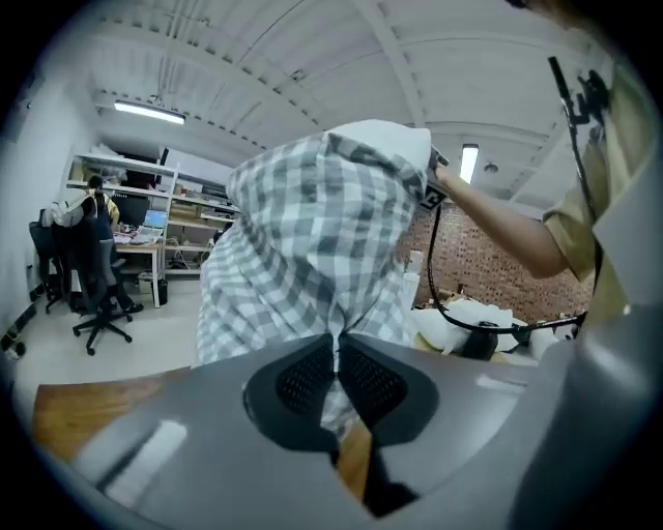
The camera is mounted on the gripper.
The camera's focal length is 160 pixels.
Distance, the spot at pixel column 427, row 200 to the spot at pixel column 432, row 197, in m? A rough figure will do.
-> 0.01 metres
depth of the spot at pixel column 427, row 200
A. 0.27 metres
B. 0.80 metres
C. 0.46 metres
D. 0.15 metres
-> A. 0.27 metres
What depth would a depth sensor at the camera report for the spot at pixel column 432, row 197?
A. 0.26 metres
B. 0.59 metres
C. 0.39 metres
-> A. 0.26 metres
